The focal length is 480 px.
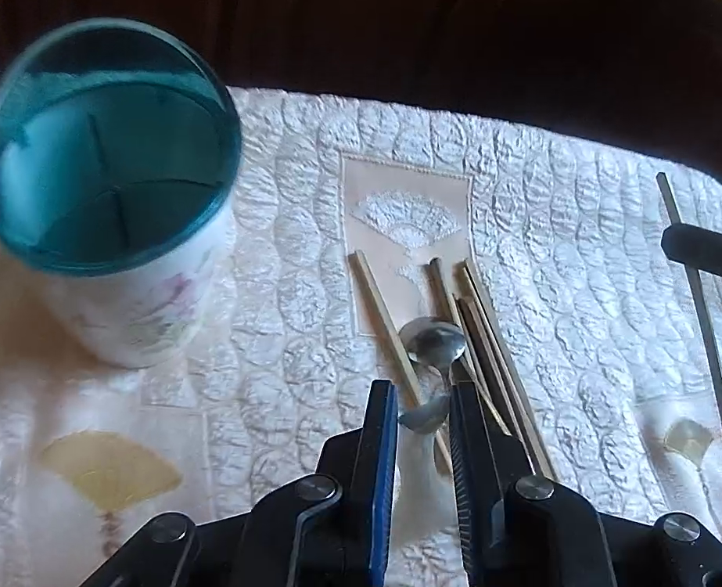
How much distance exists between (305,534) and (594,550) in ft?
0.150

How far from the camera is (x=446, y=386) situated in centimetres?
28.2

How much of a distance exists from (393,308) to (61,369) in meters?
0.208

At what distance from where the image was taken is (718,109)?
690mm

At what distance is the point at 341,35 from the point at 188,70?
2.252 ft

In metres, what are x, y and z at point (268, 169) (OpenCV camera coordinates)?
(-0.064, -0.083, 0.317)

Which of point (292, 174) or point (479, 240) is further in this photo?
point (479, 240)

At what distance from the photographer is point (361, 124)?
1.084 feet

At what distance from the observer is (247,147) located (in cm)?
31.1

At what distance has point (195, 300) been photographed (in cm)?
22.4

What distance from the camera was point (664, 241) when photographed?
0.645ft

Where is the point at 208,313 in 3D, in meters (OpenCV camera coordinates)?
(-0.091, 0.012, 0.279)

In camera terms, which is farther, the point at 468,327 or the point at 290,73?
the point at 290,73

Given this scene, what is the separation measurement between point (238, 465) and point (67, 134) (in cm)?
18.6

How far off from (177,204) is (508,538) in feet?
0.571

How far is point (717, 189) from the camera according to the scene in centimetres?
45.1

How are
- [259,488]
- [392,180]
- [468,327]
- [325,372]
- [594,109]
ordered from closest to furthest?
[259,488], [325,372], [468,327], [392,180], [594,109]

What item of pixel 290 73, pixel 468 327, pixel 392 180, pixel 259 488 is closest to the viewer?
pixel 259 488

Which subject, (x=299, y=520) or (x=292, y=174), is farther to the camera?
(x=292, y=174)

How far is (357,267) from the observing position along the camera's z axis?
12.48 inches

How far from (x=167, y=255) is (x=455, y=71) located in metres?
0.891

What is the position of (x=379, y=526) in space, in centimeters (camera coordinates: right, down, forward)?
(0.2, 4.0, 7.6)

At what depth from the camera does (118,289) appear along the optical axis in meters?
0.168
